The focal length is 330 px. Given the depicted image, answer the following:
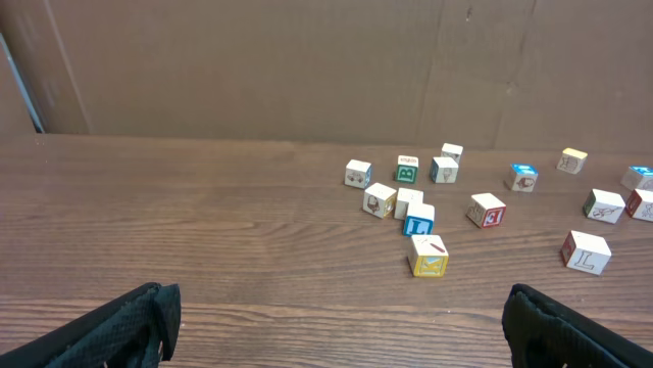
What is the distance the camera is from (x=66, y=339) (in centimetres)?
6.5

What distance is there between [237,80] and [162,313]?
21.89 inches

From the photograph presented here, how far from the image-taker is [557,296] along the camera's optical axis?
0.318 m

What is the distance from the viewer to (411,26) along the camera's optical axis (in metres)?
0.531

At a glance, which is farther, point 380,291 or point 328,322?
point 380,291

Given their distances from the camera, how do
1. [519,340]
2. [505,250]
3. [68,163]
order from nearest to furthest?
[519,340], [505,250], [68,163]

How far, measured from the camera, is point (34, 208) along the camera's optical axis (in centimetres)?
41.4

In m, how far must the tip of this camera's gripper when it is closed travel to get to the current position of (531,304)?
0.053

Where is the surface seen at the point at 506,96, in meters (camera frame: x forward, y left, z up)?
(0.584, -0.318, 0.157)

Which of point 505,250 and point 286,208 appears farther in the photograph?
point 286,208

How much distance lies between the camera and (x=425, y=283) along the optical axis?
1.073 ft

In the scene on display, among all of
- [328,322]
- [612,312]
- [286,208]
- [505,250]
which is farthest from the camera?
[286,208]

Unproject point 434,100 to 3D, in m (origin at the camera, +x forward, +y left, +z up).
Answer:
(0.591, -0.190, 0.150)

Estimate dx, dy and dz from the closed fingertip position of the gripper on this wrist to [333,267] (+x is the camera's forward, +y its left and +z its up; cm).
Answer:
(24.7, -0.7, -5.1)

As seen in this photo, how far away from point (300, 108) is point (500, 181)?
360 mm

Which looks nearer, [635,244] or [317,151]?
[635,244]

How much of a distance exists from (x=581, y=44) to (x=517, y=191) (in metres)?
0.281

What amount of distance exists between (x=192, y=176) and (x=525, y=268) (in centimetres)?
45.2

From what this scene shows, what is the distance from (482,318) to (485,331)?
13 millimetres

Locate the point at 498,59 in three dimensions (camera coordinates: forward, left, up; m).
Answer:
(0.553, -0.288, 0.210)

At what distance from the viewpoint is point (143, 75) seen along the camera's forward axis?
0.595 meters

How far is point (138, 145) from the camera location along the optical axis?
58.7 centimetres

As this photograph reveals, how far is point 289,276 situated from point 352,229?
0.104m

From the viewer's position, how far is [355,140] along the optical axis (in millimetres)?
637

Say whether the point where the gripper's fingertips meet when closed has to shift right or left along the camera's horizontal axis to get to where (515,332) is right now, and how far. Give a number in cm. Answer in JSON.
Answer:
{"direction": "right", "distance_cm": 4.8}

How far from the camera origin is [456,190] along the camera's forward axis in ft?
1.600

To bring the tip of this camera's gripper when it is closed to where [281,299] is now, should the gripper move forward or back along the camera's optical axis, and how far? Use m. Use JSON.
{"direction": "forward", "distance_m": 0.209}
